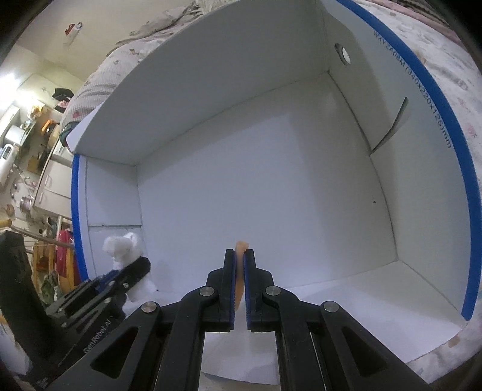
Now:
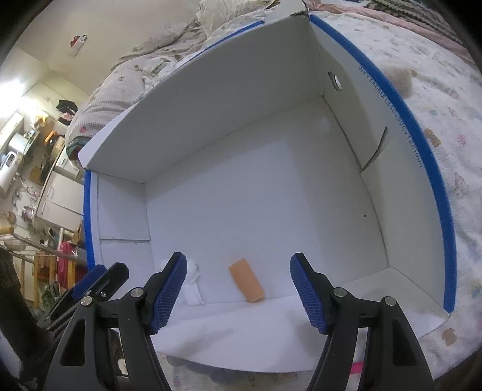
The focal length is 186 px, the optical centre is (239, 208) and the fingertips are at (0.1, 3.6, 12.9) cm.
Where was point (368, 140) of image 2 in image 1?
[381, 117]
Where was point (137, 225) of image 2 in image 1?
[128, 210]
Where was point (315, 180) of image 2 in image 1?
[320, 161]
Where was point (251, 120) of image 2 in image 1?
[249, 96]
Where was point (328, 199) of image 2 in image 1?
[333, 183]
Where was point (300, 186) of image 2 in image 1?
[302, 168]
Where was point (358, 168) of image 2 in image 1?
[367, 149]
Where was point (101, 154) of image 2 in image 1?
[88, 136]
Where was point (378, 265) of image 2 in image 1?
[385, 258]
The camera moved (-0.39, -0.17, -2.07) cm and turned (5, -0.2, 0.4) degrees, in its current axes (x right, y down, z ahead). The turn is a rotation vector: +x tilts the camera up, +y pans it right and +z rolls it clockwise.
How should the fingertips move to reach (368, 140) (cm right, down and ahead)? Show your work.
Match in image 1: (381, 117)
Lens distortion: too large to triangulate
Depth by eye ~ 12.3 cm
Right of the camera ~ 11.0 cm
Down from the camera ~ -5.9 cm
Offset = (right, down, depth) - fingertips = (11.0, -5.9, 12.3) - (0.1, 3.6, 12.9) = (10.9, -9.5, -0.6) cm
Between the fingers? no
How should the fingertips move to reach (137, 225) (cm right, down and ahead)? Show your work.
Match in image 1: (128, 210)
Lens distortion: too large to triangulate
Depth by eye ~ 27.3 cm
Right of the camera ~ -17.0 cm
Down from the camera ~ 2.8 cm
Offset = (right, down, depth) - fingertips = (-17.0, 2.8, 27.3) - (0.1, 3.6, 12.9) = (-17.1, -0.8, 14.4) cm
Between the fingers? no
